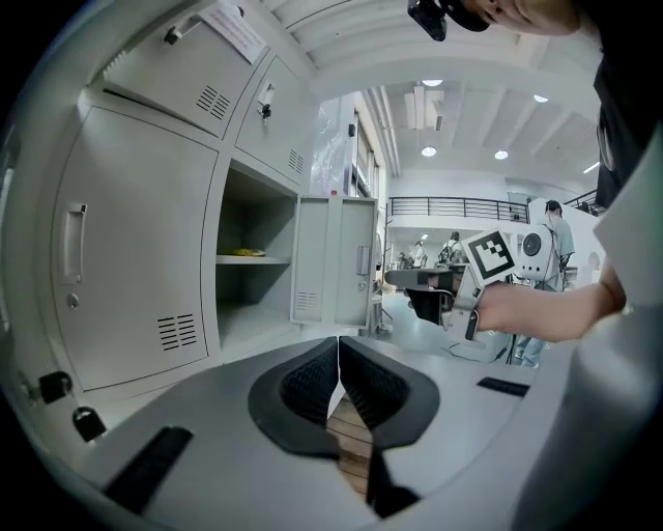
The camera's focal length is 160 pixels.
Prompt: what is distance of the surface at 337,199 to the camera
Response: 0.48 metres

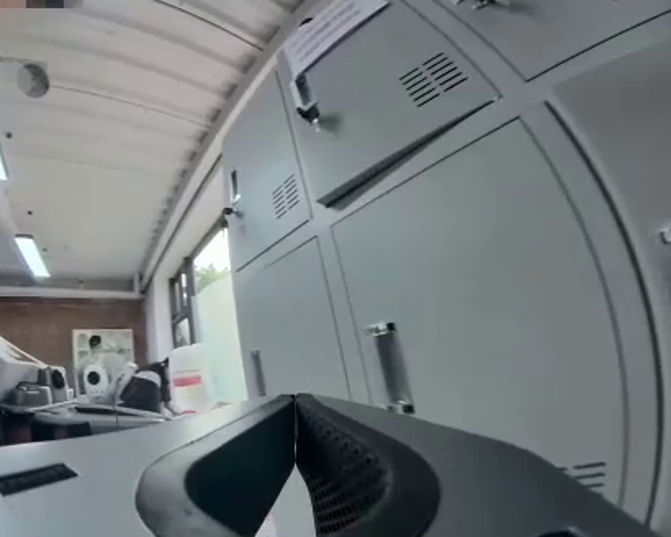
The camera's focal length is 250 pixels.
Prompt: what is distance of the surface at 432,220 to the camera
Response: 0.26 metres

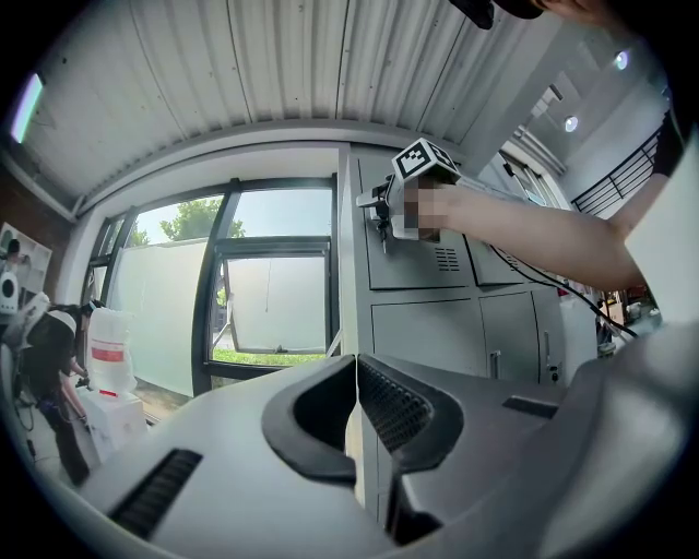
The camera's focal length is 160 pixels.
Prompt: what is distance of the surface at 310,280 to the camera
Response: 1.16 metres

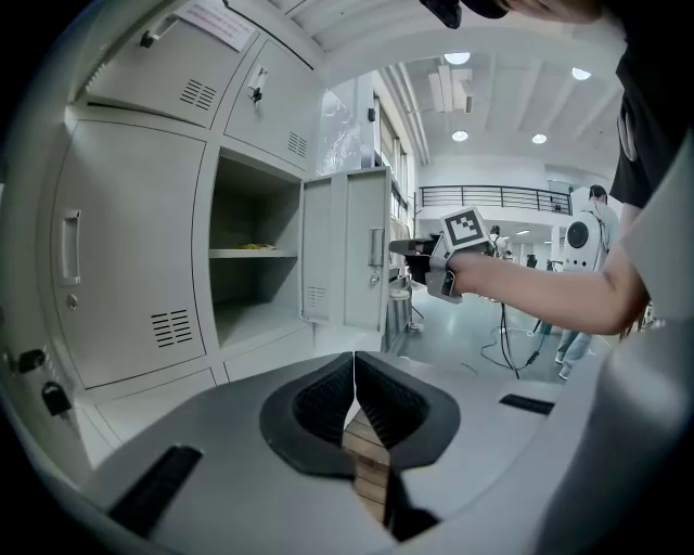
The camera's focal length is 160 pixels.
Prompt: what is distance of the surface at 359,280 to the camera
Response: 0.46 metres

